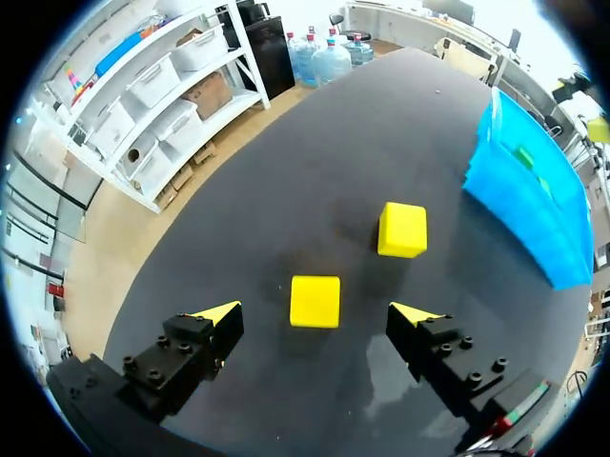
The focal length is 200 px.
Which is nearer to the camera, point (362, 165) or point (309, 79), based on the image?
point (362, 165)

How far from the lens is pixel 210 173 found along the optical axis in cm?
111.4

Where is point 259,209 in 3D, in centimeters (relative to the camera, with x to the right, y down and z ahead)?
(-4.9, -2.0, 17.4)

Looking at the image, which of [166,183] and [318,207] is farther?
[166,183]

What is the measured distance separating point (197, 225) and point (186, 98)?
132.1 centimetres

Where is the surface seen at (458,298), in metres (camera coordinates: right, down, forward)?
(0.122, 0.055, 0.130)

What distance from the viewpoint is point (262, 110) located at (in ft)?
4.161

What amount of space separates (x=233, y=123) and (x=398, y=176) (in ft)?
4.911

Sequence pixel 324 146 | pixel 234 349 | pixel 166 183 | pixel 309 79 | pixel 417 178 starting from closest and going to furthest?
1. pixel 234 349
2. pixel 417 178
3. pixel 324 146
4. pixel 166 183
5. pixel 309 79

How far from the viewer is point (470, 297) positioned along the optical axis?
128mm

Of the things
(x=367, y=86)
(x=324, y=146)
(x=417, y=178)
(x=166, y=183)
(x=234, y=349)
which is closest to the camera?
(x=234, y=349)

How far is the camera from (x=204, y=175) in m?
1.119

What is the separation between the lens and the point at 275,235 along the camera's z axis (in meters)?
0.164

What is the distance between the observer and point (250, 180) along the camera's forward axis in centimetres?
18.6

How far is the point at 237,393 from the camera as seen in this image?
0.120 meters

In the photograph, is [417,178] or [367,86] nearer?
[417,178]

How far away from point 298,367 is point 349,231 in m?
0.115

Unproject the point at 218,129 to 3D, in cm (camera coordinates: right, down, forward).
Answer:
(-62.5, -67.3, 108.2)

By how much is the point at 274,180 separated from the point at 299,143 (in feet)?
0.170

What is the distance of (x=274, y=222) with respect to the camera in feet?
0.552

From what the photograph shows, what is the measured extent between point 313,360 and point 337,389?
3.2 cm

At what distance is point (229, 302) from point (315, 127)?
198 millimetres

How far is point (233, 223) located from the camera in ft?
0.565
